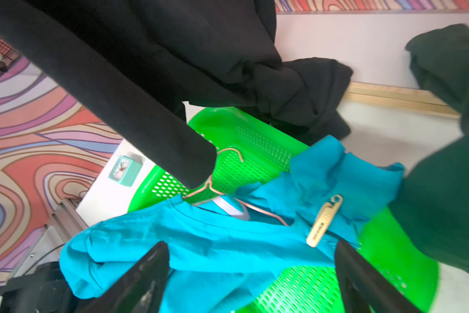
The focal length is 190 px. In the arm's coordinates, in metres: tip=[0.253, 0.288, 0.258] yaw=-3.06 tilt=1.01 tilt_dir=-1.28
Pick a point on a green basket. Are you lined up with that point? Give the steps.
Green basket: pixel (304, 290)
Spot straight below the gripper: (297, 256)
Offset right in the picture ≈ 0.000 m
Offset up in the picture ≈ -0.040 m
Picture right, in the arm's axes = (cos(yaw), sin(yaw)) = (cos(-3.06), sin(-3.06)) = (-0.997, -0.082)
Picture up, in the arm's axes = (-sin(yaw), cos(yaw)) = (0.082, -0.997)
Move = offset right × picture right + offset up × picture up = 0.000 × (-0.997, -0.082) + (-0.040) × (0.082, -0.997) = (-0.003, 0.040) m
Goal = tip + move = (0.253, 0.288) + (-0.003, 0.040) = (0.250, 0.328) m
Length of the move = √((-0.003)² + 0.040²) = 0.040 m
Lined up (within 0.02 m)? 0.040 ≥ 0.02, so no
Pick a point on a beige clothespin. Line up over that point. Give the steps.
Beige clothespin: pixel (327, 212)
Spot straight below the gripper: (297, 256)
Offset right in the picture ≈ 0.045 m
Offset up in the picture ≈ 0.046 m
Picture right, in the arm's axes = (cos(yaw), sin(yaw)) = (cos(-3.06), sin(-3.06)) = (-0.997, -0.082)
Picture up, in the arm's axes = (-sin(yaw), cos(yaw)) = (0.082, -0.997)
Move = offset right × picture right + offset up × picture up = 0.045 × (-0.997, -0.082) + 0.046 × (0.082, -0.997) = (-0.041, -0.050) m
Goal = tip + move = (0.253, 0.288) + (-0.041, -0.050) = (0.212, 0.238) m
Length of the move = √((-0.041)² + (-0.050)²) = 0.065 m
Already lined up (within 0.02 m)? 0.065 ≥ 0.02, so no
